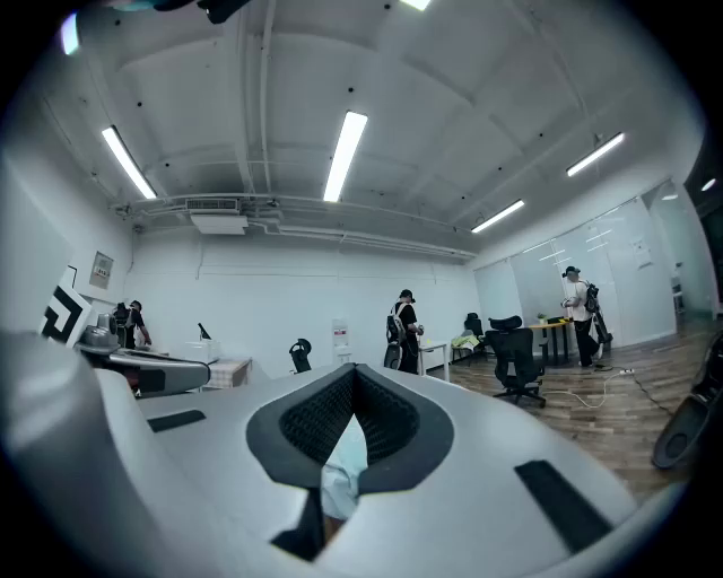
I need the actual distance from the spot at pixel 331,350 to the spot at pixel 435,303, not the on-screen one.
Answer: 2.59 m
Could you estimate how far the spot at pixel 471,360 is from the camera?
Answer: 3.45 m
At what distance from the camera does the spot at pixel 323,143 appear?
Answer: 1.99 m
